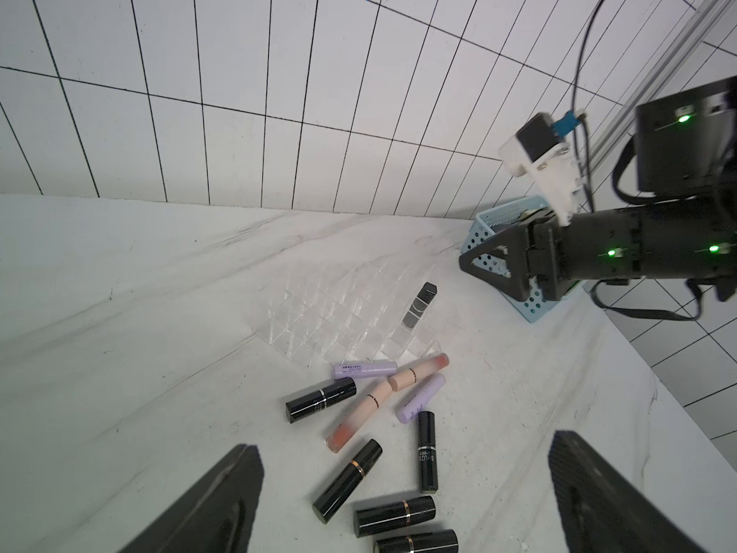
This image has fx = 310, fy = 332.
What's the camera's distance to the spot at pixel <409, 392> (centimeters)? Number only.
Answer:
39.0
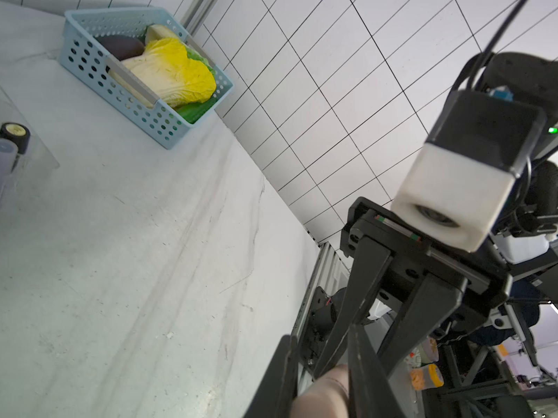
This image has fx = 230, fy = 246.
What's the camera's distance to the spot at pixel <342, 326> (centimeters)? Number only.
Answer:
14.6
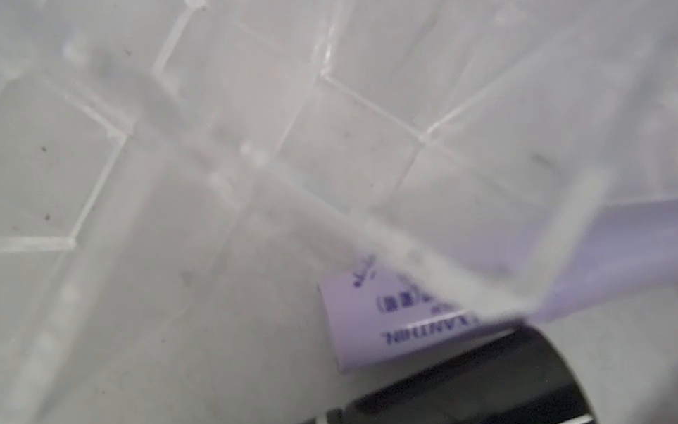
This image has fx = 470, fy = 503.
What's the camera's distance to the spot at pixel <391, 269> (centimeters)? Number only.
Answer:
8.9
